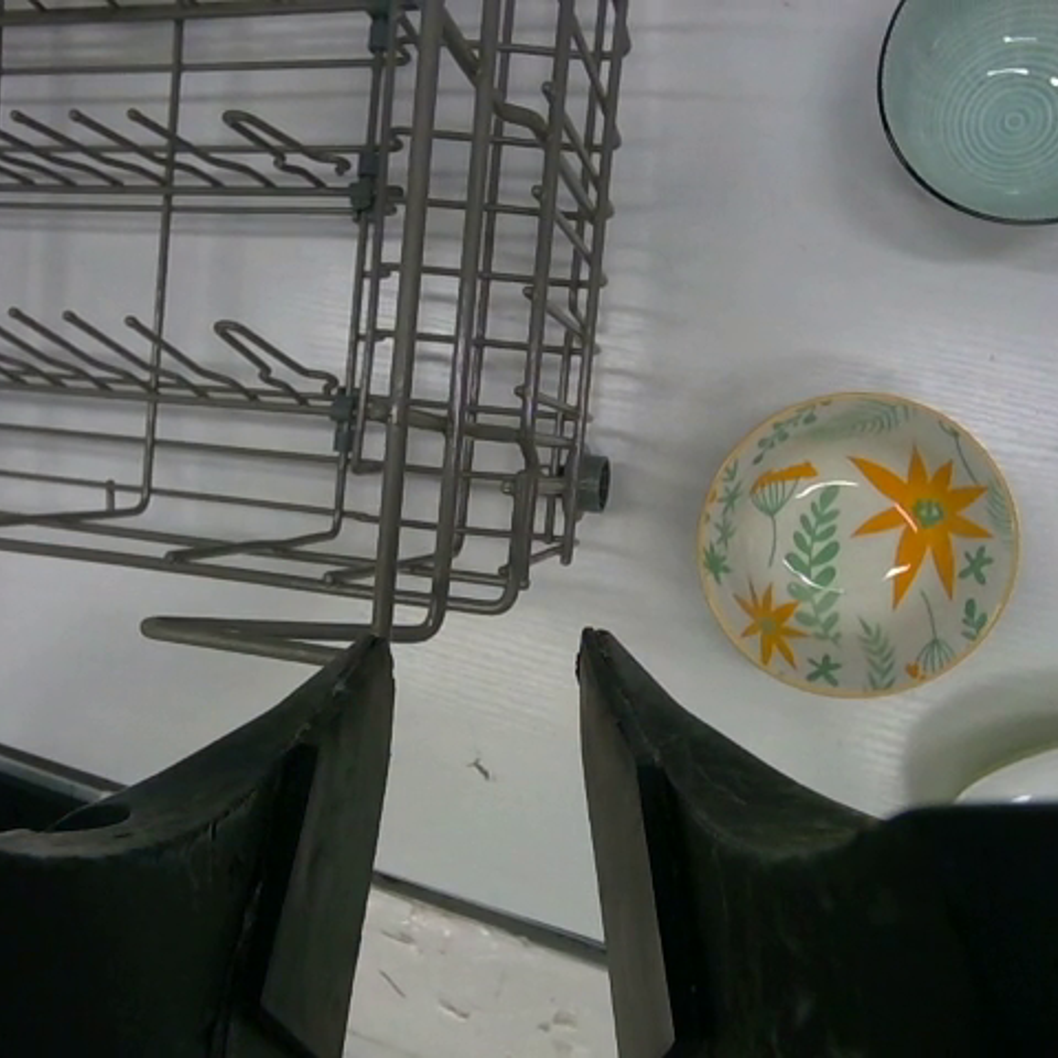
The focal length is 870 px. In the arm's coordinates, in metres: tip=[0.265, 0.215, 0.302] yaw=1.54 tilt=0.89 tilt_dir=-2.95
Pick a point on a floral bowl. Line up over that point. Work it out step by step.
Floral bowl: pixel (860, 543)
Where the gripper would land: (658, 565)
Offset right in the picture ≈ 0.090 m
Offset up in the picture ≈ 0.011 m
Picture right, in the arm's axes = (cos(yaw), sin(yaw)) = (cos(1.54), sin(1.54)) = (0.031, 1.000)
Picture up, in the arm's axes = (-sin(yaw), cos(yaw)) = (-1.000, 0.031)
Move = offset right · picture right + offset up · picture up = 0.090 · (0.031, 1.000) + 0.011 · (-1.000, 0.031) = (-0.008, 0.090) m
Goal = tip + move = (0.265, 0.215) + (-0.008, 0.090) = (0.257, 0.305) m
Distance to move = √((-0.008)² + 0.090²) = 0.090 m
Lined up before the move (within 0.02 m)? 0.090 ≥ 0.02, so no
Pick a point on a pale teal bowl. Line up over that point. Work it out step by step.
Pale teal bowl: pixel (1052, 87)
Where the gripper would land: (658, 565)
Offset right in the picture ≈ 0.159 m
Offset up in the picture ≈ 0.191 m
Picture right, in the arm's axes = (cos(yaw), sin(yaw)) = (cos(1.54), sin(1.54)) = (0.031, 1.000)
Picture up, in the arm's axes = (-sin(yaw), cos(yaw)) = (-1.000, 0.031)
Move = offset right · picture right + offset up · picture up = 0.159 · (0.031, 1.000) + 0.191 · (-1.000, 0.031) = (-0.186, 0.165) m
Goal = tip + move = (0.265, 0.215) + (-0.186, 0.165) = (0.079, 0.380) m
Distance to move = √((-0.186)² + 0.165²) = 0.249 m
Lined up before the move (within 0.02 m)? 0.249 ≥ 0.02, so no
